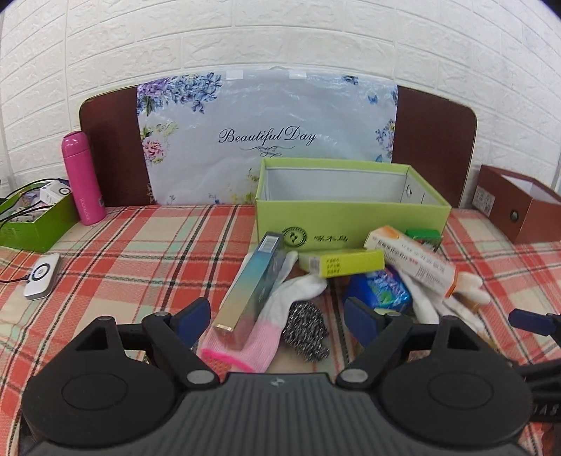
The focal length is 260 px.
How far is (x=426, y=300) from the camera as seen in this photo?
8.96 inches

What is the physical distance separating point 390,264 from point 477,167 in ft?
1.498

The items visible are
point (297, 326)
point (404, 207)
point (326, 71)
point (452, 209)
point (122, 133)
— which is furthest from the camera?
point (452, 209)

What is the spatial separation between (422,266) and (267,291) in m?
0.168

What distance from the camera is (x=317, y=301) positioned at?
0.296 m

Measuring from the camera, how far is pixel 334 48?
1.200ft

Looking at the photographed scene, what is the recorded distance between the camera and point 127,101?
391 mm

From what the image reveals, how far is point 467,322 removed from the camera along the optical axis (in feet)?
0.728

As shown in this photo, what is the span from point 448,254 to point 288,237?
0.894 feet

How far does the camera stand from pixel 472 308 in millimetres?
246

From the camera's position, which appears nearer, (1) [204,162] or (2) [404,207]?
(2) [404,207]

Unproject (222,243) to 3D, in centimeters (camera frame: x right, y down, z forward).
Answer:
(-8.0, 0.9, 38.5)

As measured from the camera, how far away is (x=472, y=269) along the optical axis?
1.088 ft

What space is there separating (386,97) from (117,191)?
0.578 meters

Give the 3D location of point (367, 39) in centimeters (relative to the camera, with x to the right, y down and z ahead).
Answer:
(16.5, -35.8, 35.0)

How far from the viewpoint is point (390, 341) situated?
7.7 centimetres

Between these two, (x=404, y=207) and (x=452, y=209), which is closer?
(x=404, y=207)

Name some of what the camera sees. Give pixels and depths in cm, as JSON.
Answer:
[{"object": "floral plastic sheet", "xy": [267, 140], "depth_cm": 44.3}, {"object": "dark brown headboard", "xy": [431, 140], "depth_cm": 43.0}, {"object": "white brick-pattern wall", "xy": [281, 42], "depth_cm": 36.3}, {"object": "red plaid cloth", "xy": [140, 253], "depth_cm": 36.5}]
